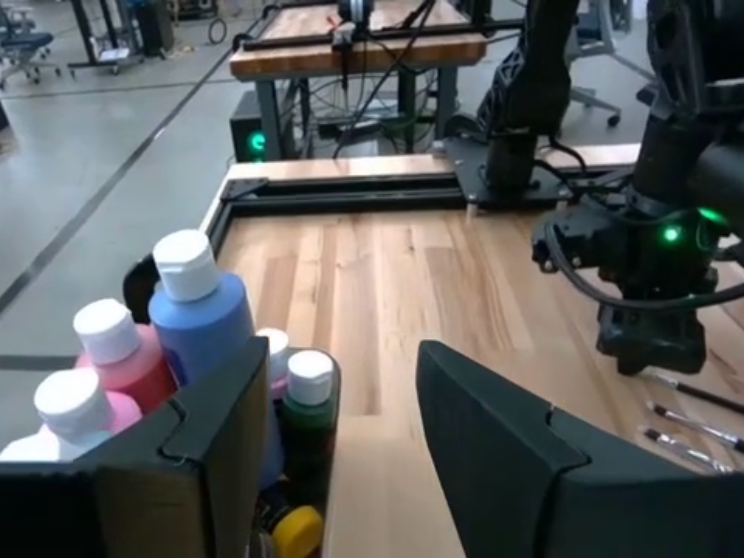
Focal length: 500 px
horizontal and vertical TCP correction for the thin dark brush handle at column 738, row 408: right: 12.2 inches and down: 6.1 inches
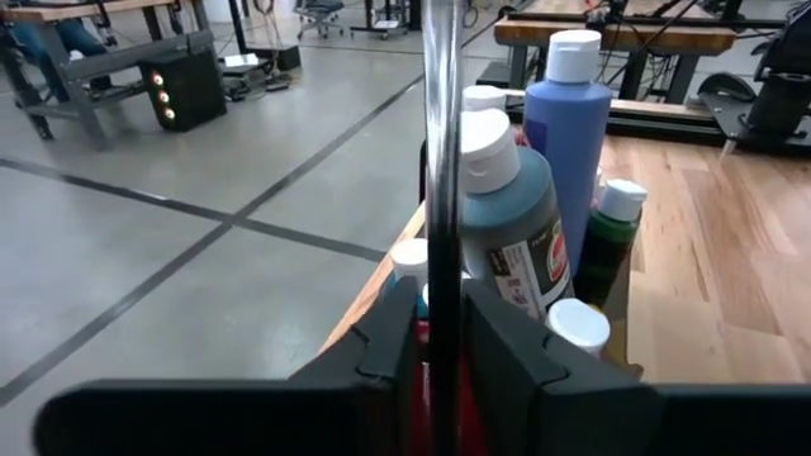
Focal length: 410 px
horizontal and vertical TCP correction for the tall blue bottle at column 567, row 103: right: 3.1 inches and up: 1.8 inches
